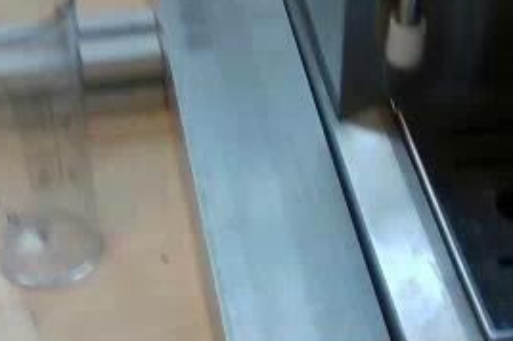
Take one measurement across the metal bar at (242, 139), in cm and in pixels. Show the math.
Actual size ≈ 5.0 cm
Edge pixels: (184, 150), (319, 125)
Size in the image = √((319 - 184)² + (150 - 125)²) = 137 px
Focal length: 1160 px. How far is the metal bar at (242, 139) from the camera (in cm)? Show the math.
Distance = focal length · actual size / size in the image = 1160 · 5.0 / 137 = 42.3 cm
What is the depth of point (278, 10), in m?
0.466
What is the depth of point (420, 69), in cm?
40.6
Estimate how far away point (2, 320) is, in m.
0.430
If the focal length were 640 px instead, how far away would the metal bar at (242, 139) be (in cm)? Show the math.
Distance = focal length · actual size / size in the image = 640 · 5.0 / 137 = 23.4 cm
